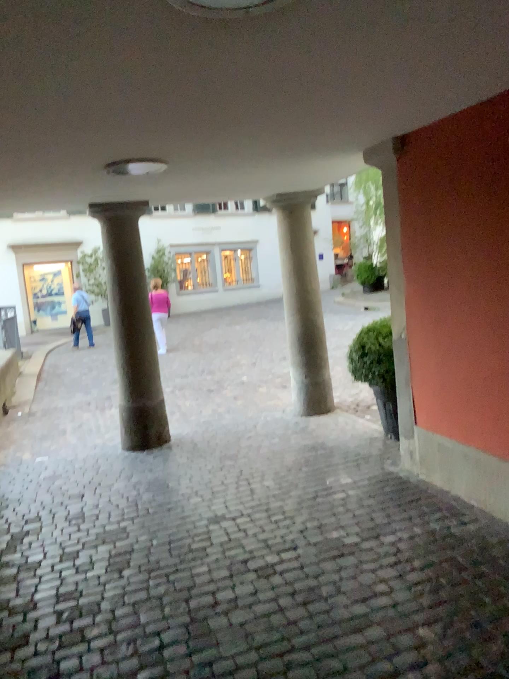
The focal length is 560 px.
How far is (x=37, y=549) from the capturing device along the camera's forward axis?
3.19 metres

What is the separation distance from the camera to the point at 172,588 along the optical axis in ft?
8.60

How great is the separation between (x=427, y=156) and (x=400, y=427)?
1.79 metres

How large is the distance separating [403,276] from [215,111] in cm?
170

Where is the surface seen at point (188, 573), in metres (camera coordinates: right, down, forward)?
(-0.32, 1.18, 2.76)

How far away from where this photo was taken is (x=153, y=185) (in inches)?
162

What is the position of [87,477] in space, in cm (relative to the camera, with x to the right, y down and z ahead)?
(-130, 114, 439)

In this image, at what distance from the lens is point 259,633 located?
223 cm

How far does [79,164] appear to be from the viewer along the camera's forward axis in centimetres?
321

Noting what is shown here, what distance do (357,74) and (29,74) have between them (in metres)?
1.16

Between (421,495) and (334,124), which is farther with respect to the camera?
(421,495)

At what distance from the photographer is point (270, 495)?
144 inches

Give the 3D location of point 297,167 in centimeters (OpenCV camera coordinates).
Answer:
(32, -119, 407)

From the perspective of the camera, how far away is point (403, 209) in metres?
3.44

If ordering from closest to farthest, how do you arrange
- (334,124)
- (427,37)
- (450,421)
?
(427,37), (334,124), (450,421)

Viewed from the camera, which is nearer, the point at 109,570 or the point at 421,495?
the point at 109,570

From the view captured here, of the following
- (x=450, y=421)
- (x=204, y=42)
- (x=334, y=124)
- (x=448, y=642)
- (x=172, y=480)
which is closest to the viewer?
(x=204, y=42)

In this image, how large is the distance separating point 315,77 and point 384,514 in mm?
2320

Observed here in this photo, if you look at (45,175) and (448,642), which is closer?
(448,642)

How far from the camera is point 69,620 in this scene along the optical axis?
2445 mm

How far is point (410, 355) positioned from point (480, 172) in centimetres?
130

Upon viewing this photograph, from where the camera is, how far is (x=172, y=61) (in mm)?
1821

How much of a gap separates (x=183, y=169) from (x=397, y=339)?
5.98 feet
